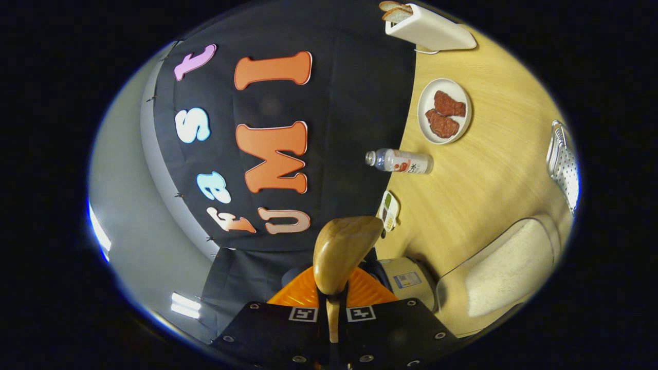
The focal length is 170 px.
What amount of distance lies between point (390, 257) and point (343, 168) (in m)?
0.512

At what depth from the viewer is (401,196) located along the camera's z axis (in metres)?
0.625

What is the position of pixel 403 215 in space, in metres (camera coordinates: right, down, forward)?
(0.287, 0.123, 0.595)

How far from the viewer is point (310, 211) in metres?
0.900

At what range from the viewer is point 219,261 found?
96.2 cm

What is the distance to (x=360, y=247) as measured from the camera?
3.27 inches

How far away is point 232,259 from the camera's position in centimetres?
101.3

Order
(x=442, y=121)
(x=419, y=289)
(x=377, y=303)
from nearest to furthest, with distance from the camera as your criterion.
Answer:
(x=377, y=303) → (x=419, y=289) → (x=442, y=121)

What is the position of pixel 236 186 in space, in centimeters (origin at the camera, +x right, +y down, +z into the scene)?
(-49.2, -1.0, 76.2)

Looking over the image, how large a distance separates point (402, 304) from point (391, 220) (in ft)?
2.176

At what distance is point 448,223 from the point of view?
1.090 ft

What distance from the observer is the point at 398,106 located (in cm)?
52.7

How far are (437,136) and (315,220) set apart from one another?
31.21 inches

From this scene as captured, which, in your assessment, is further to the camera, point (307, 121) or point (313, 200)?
point (313, 200)

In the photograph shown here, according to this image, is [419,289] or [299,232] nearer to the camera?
[419,289]

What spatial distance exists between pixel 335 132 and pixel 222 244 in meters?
1.399

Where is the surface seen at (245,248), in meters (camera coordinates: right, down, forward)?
(-0.690, 0.559, 1.136)

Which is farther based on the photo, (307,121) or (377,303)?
(307,121)

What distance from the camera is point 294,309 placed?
6.2cm

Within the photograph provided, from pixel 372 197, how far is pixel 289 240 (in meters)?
0.666

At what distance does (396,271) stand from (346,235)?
345 mm

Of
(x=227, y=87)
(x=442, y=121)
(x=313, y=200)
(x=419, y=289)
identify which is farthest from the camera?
(x=313, y=200)

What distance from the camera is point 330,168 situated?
71.9 centimetres
